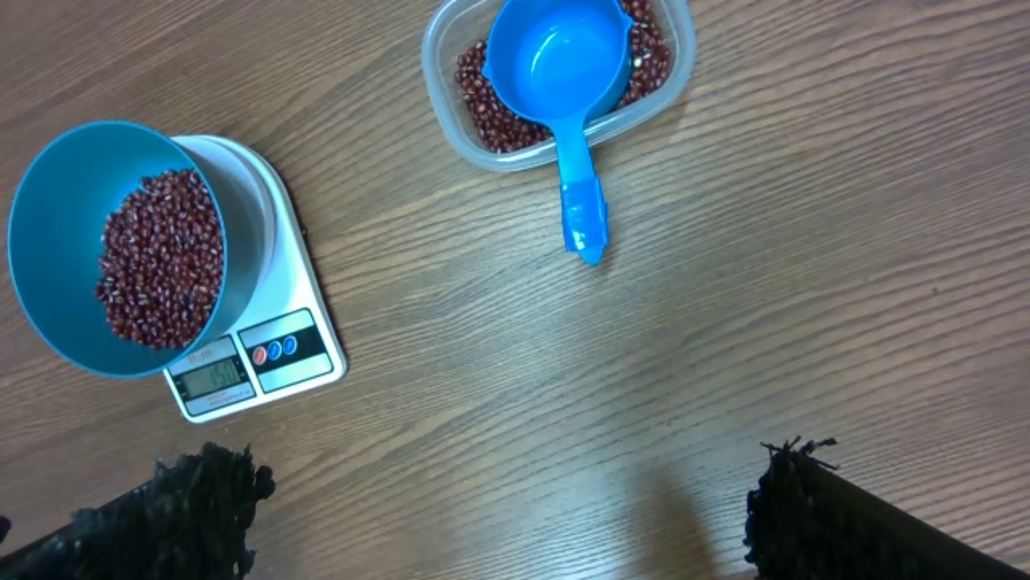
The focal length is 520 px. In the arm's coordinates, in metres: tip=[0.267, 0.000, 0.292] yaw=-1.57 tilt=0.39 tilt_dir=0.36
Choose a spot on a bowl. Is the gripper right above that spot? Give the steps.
Bowl: pixel (87, 169)
Spot straight below the gripper: (570, 310)
Gap right in the picture ≈ -0.338 m
Gap up in the picture ≈ 0.100 m
Picture right, in the arm's axes = (cos(yaw), sin(yaw)) = (cos(-1.57), sin(-1.57)) = (0.001, -1.000)
Picture up, in the arm's axes = (-sin(yaw), cos(yaw)) = (1.000, 0.001)
Move = gap right × picture right + gap up × picture up = -0.338 × (0.001, -1.000) + 0.100 × (1.000, 0.001) = (0.100, 0.338) m
Target = tip + move = (0.267, 0.000) + (0.100, 0.338) = (0.367, 0.338) m
Length of the move = √(0.100² + 0.338²) = 0.352 m
Lined up (within 0.02 m)? 0.352 ≥ 0.02, so no
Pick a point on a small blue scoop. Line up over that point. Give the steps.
Small blue scoop: pixel (556, 70)
Spot straight below the gripper: (570, 310)
Gap right in the picture ≈ -0.010 m
Gap up in the picture ≈ 0.166 m
Picture right, in the arm's axes = (cos(yaw), sin(yaw)) = (cos(-1.57), sin(-1.57)) = (0.001, -1.000)
Picture up, in the arm's axes = (-sin(yaw), cos(yaw)) = (1.000, 0.001)
Move = gap right × picture right + gap up × picture up = -0.010 × (0.001, -1.000) + 0.166 × (1.000, 0.001) = (0.166, 0.010) m
Target = tip + move = (0.267, 0.000) + (0.166, 0.010) = (0.433, 0.010) m
Length of the move = √(0.166² + 0.010²) = 0.166 m
Lined up before moving (within 0.02 m)? 0.166 ≥ 0.02, so no
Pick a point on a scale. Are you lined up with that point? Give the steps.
Scale: pixel (277, 356)
Spot straight below the gripper: (570, 310)
Gap right in the picture ≈ -0.231 m
Gap up in the picture ≈ -0.041 m
Picture right, in the arm's axes = (cos(yaw), sin(yaw)) = (cos(-1.57), sin(-1.57)) = (0.001, -1.000)
Picture up, in the arm's axes = (-sin(yaw), cos(yaw)) = (1.000, 0.001)
Move = gap right × picture right + gap up × picture up = -0.231 × (0.001, -1.000) + (-0.041) × (1.000, 0.001) = (-0.041, 0.231) m
Target = tip + move = (0.267, 0.000) + (-0.041, 0.231) = (0.226, 0.231) m
Length of the move = √((-0.041)² + 0.231²) = 0.235 m
Lined up (within 0.02 m)? 0.235 ≥ 0.02, so no
